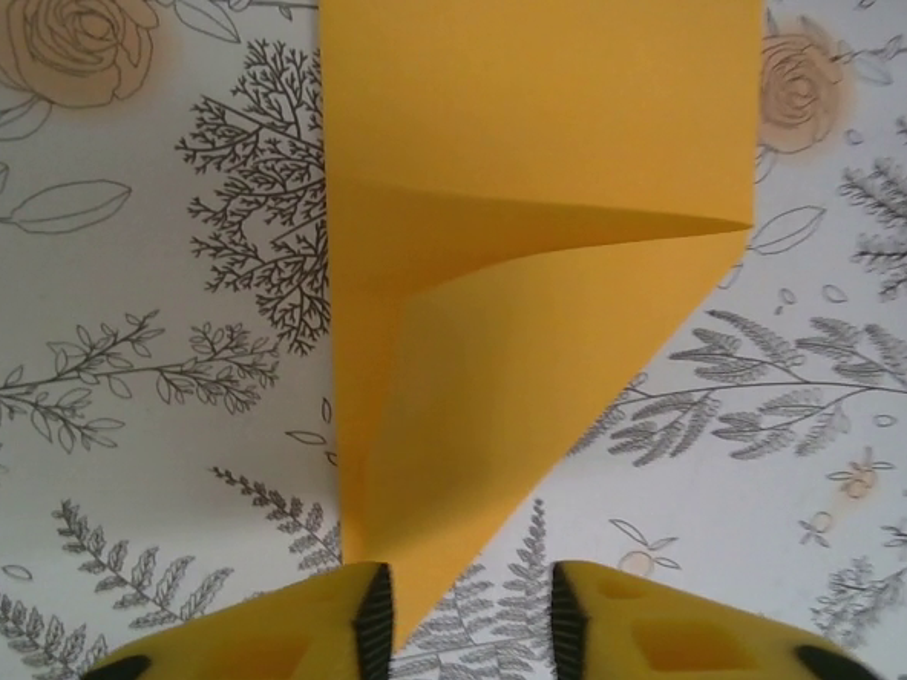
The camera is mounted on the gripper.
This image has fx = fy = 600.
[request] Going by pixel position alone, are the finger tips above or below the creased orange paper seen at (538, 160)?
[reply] below
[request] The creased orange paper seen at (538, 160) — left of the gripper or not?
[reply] no
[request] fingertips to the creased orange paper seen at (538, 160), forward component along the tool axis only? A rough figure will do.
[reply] 6cm
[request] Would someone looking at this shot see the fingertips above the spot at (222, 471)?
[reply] no
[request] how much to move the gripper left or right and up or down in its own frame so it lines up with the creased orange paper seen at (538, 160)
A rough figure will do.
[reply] right 1cm; up 6cm
